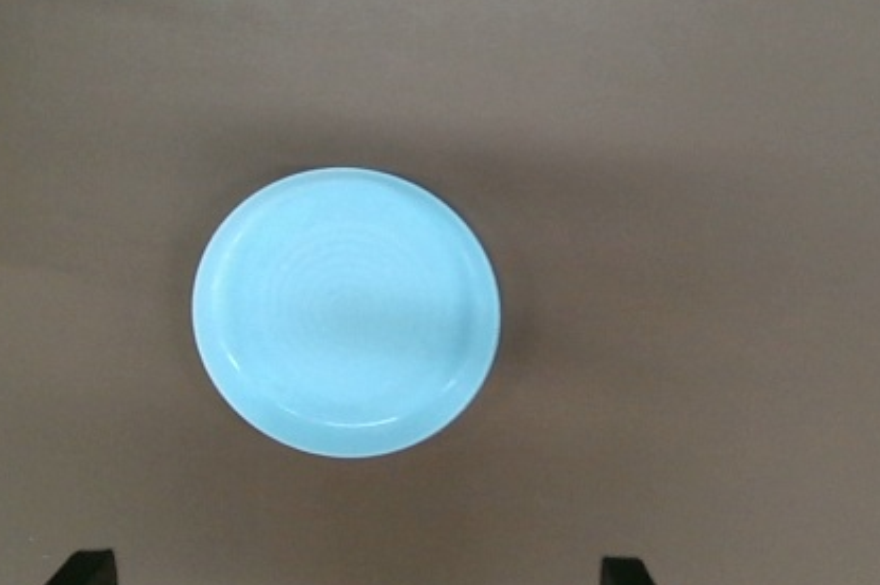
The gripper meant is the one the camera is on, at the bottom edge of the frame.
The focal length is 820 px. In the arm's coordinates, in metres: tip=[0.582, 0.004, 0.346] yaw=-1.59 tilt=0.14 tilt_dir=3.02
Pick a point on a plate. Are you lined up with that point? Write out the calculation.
Plate: pixel (346, 297)
Going straight down, the gripper lands at: (405, 235)
Gap right in the picture ≈ -0.037 m
Gap up in the picture ≈ -0.039 m
Picture right, in the arm's axes = (cos(yaw), sin(yaw)) = (cos(-1.59), sin(-1.59)) = (-0.019, -1.000)
Picture up, in the arm's axes = (-sin(yaw), cos(yaw)) = (1.000, -0.019)
Move = gap right · picture right + gap up · picture up = -0.037 · (-0.019, -1.000) + (-0.039) · (1.000, -0.019) = (-0.038, 0.038) m
Goal = tip + move = (0.582, 0.004) + (-0.038, 0.038) = (0.544, 0.042) m
Length of the move = √((-0.038)² + 0.038²) = 0.054 m
Lined up (within 0.02 m)? 0.054 ≥ 0.02, so no
